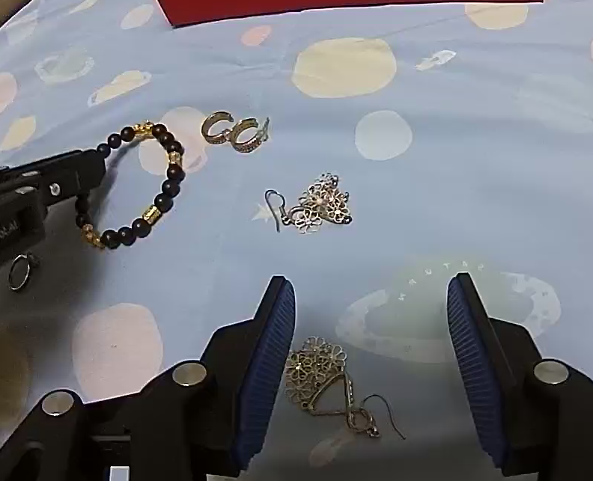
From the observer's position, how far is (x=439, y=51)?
0.203 meters

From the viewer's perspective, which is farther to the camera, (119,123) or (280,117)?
(119,123)

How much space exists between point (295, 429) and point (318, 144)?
0.117 m

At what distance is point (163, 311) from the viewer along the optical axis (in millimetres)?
180

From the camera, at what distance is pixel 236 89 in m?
0.230

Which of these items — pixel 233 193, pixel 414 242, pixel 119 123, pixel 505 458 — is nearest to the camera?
pixel 505 458

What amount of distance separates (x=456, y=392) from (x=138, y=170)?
178mm

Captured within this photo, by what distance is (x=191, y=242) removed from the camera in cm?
19.2

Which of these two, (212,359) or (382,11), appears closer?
(212,359)

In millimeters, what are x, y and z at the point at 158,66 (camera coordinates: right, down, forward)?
(-89, -105, 265)

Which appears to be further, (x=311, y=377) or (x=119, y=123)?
(x=119, y=123)

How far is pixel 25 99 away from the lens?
30.1 centimetres

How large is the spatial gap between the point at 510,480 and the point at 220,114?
201mm

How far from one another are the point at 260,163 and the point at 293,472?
0.128 metres

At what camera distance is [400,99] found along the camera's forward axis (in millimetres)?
195

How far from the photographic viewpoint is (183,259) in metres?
0.190

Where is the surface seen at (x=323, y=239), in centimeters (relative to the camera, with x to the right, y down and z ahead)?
(1.0, -0.1, 17.5)

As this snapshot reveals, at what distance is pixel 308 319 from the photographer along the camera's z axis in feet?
0.531

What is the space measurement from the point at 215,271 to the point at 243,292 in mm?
17

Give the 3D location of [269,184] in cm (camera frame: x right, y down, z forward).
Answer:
(-1.2, -2.4, 19.5)

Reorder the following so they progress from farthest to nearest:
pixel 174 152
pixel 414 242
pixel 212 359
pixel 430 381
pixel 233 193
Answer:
pixel 174 152 → pixel 233 193 → pixel 414 242 → pixel 430 381 → pixel 212 359

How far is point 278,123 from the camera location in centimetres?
21.0

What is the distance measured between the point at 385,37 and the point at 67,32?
0.283 metres
